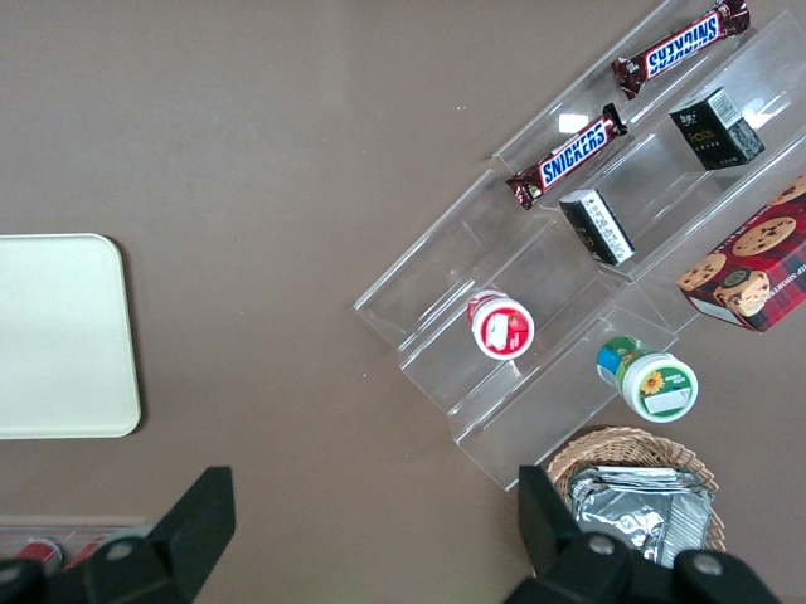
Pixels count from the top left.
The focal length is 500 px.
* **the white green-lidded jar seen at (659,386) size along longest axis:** 3.3 inches
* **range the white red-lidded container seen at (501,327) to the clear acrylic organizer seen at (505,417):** 6.4 inches
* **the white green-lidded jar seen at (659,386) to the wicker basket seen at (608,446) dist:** 11.3 inches
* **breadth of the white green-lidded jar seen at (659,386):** 1.9 inches
